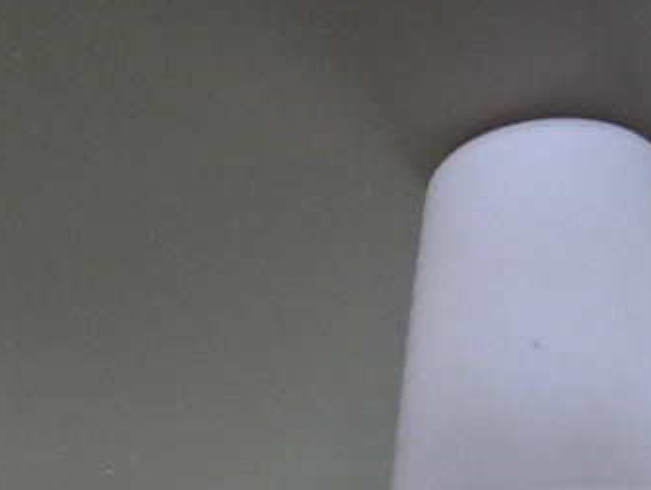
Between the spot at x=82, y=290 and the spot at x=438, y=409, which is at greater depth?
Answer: The spot at x=82, y=290.
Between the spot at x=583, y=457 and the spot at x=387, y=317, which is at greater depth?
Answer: The spot at x=387, y=317.
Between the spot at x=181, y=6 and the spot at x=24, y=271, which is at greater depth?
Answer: The spot at x=24, y=271.
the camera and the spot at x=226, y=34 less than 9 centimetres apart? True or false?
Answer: False.
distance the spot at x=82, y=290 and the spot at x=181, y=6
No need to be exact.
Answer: 14 centimetres.
